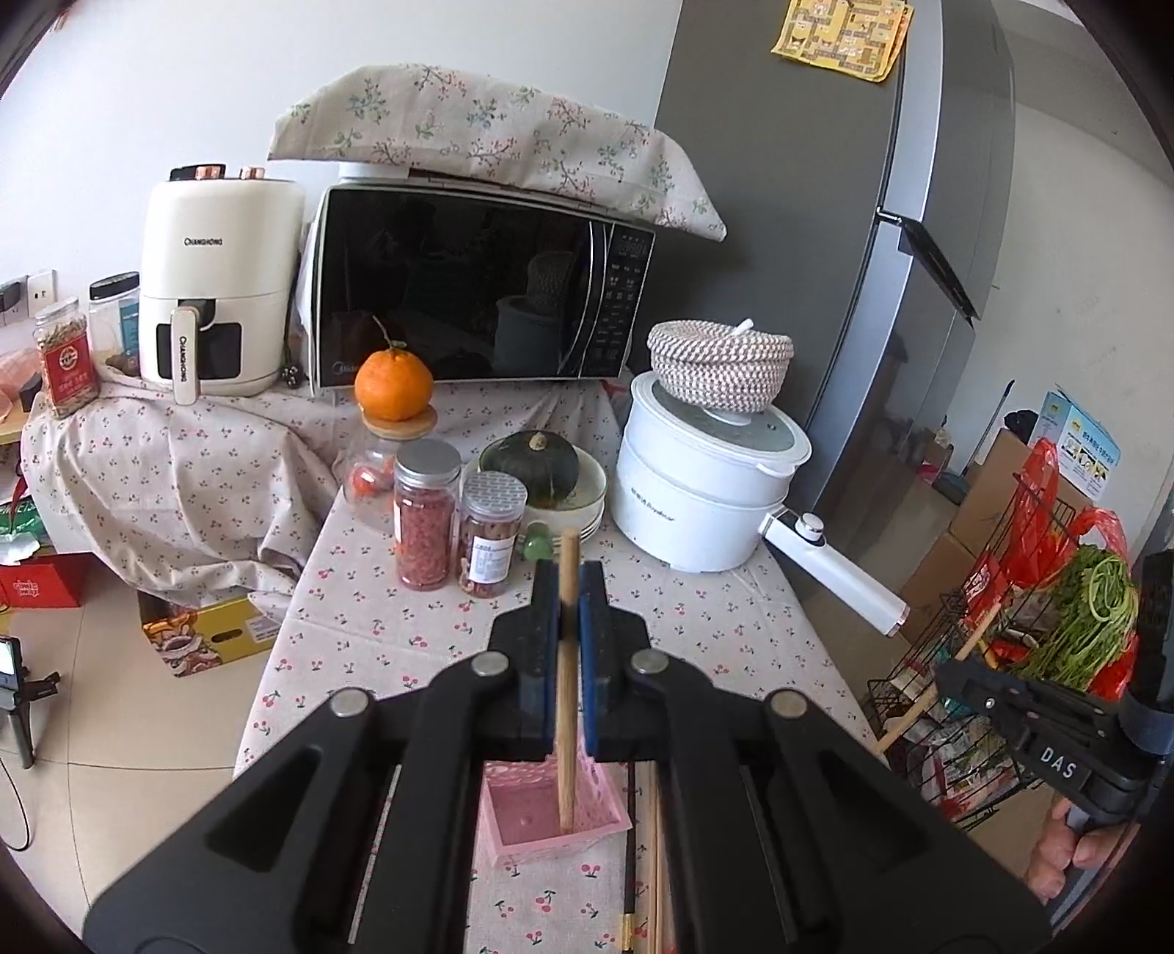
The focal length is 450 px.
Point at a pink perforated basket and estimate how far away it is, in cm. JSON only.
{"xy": [519, 793], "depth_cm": 26.9}
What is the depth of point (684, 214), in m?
0.542
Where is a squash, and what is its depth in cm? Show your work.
Position in the image: (540, 459)
Edges: (503, 438), (571, 491)
Size in pixels = √((571 - 503)² + (491 - 438)²) = 86 px
Physical size ≈ 9.8 cm
Depth = focal length · physical size / size in pixels = 450 · 9.8 / 86 = 51.3 cm
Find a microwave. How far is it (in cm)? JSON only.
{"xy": [495, 282], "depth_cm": 52.5}
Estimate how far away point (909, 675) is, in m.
0.455
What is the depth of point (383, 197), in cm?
39.9
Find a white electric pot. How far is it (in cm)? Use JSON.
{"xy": [703, 481], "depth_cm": 45.9}
